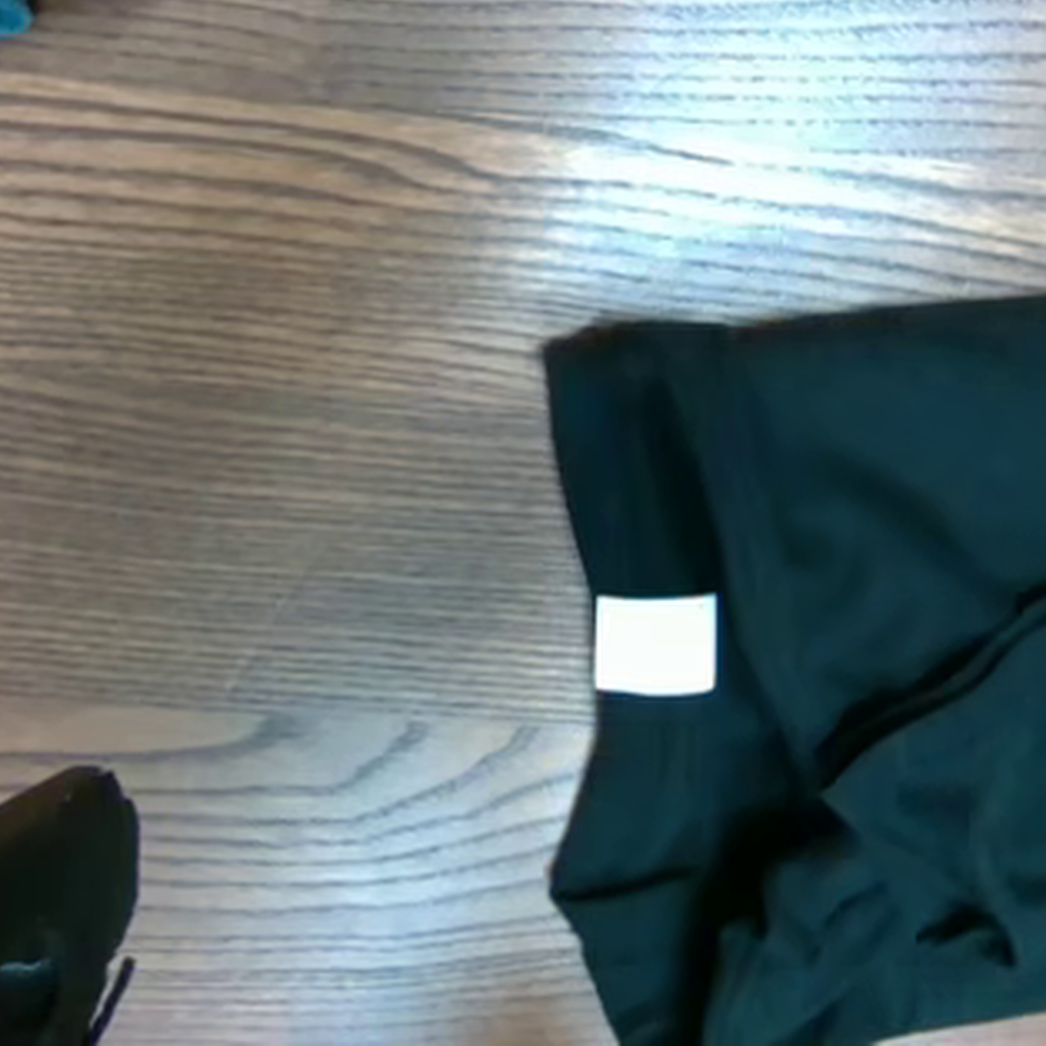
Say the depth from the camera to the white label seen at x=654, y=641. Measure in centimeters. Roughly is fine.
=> 30 centimeters
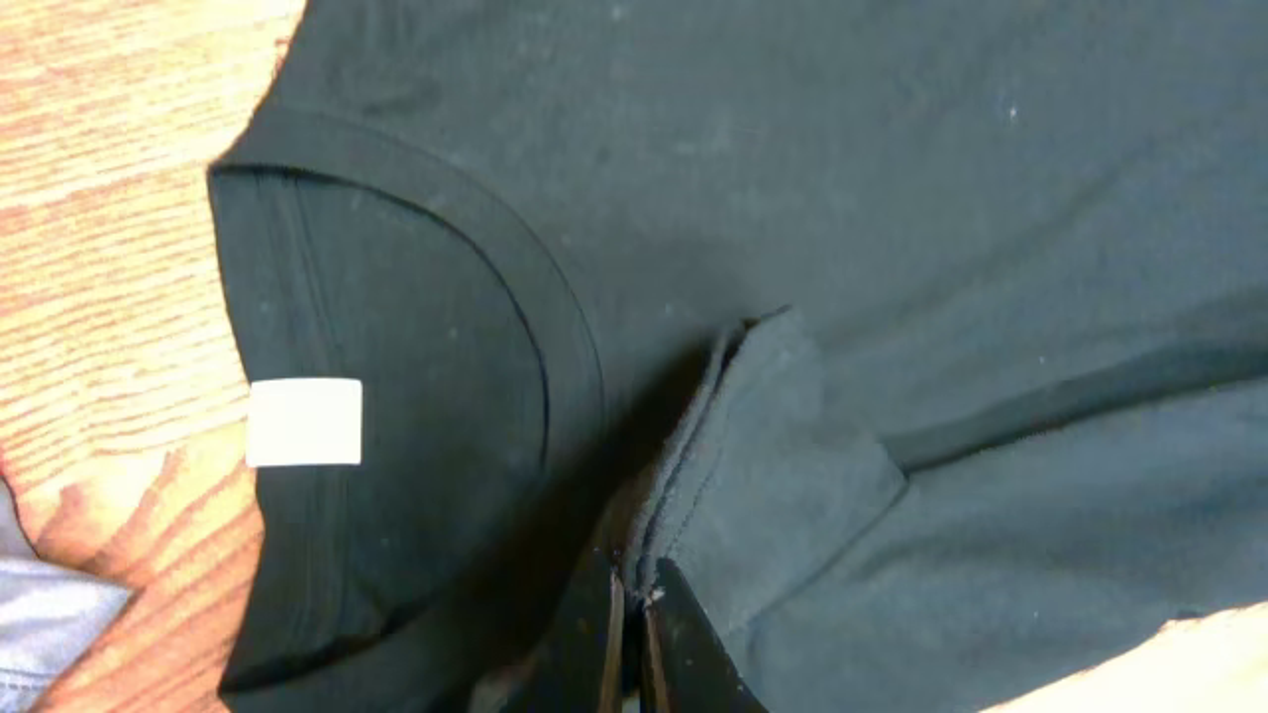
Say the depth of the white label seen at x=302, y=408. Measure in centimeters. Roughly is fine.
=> 21 centimeters
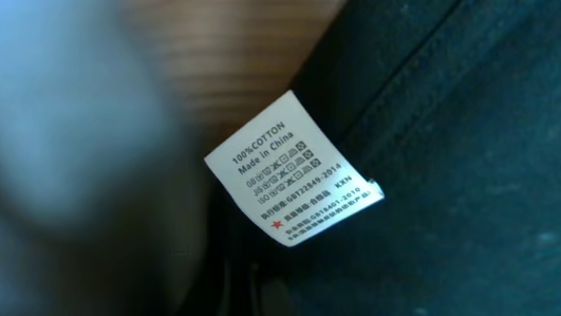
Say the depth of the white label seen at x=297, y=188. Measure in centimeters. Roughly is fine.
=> 9 centimeters
